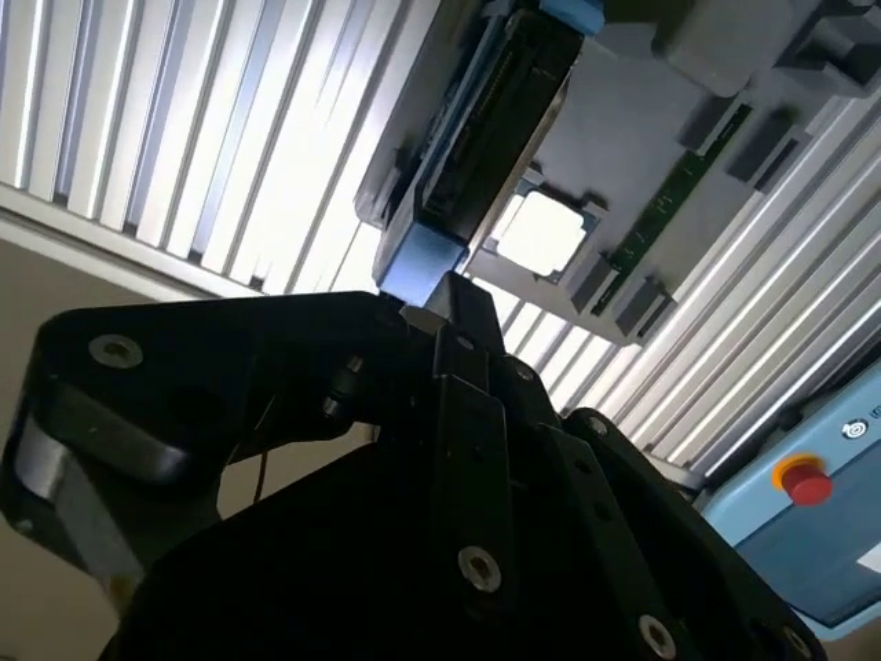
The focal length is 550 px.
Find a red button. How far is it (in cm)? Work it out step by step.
Pixel: (805, 482)
Opposite edges: (790, 468), (824, 502)
Size in pixels = sqrt((824 - 790)**2 + (502 - 468)**2) = 48 px
True size ~ 3.3 cm
Depth = focal length * true size / size in pixels = 550 * 3.3 / 48 = 37.8 cm
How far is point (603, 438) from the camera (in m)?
0.114
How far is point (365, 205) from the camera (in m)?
0.302
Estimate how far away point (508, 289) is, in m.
0.338
